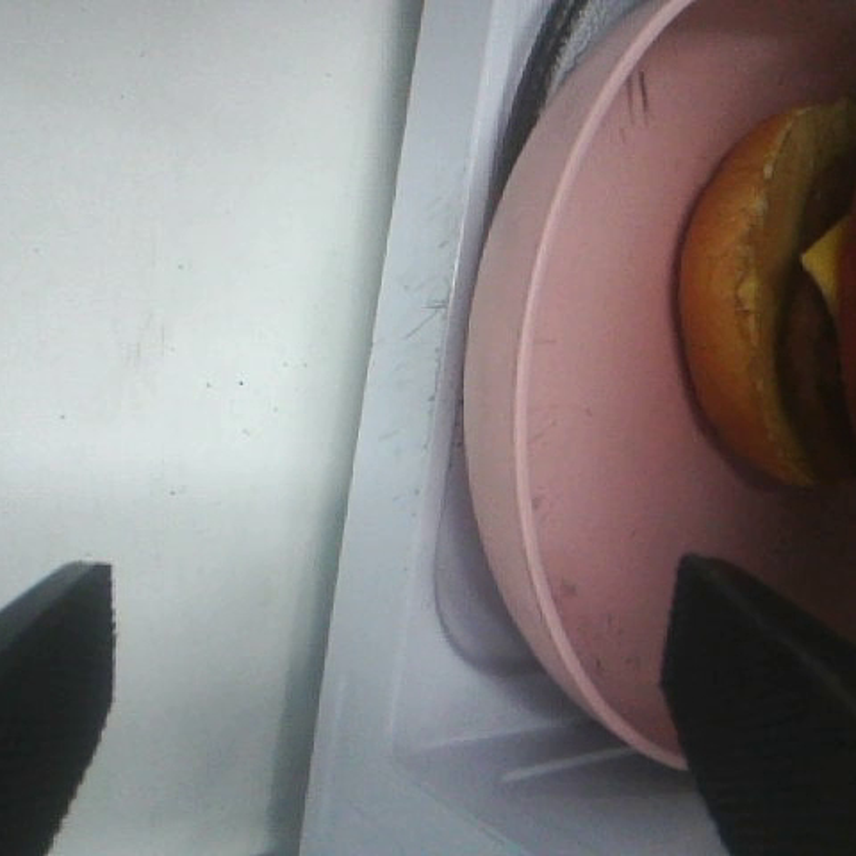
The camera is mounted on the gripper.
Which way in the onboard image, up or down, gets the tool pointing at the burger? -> up
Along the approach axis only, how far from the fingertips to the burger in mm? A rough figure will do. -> 103mm
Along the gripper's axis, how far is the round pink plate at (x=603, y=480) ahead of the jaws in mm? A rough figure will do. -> 114mm
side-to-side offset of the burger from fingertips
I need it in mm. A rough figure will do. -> right: 102mm
